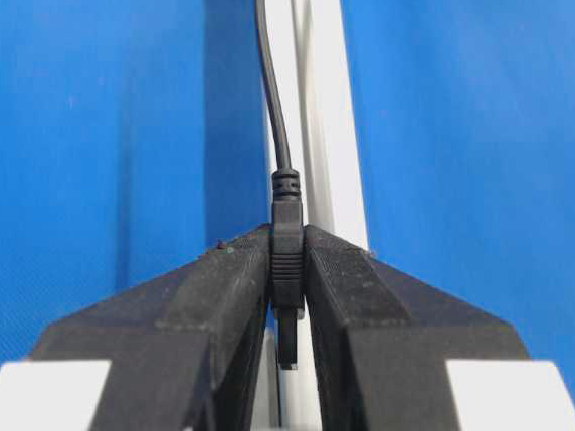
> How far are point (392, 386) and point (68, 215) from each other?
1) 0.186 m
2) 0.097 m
1) 0.186 m
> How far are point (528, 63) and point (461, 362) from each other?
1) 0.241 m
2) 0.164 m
1) 0.241 m
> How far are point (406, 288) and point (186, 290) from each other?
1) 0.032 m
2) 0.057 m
1) 0.032 m
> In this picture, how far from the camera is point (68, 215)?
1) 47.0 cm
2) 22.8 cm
2) 22.8 cm
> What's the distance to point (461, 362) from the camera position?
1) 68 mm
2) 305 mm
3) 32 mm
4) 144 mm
1) 68 mm
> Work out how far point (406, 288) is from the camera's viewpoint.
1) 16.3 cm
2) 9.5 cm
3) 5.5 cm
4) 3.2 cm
2) 9.5 cm
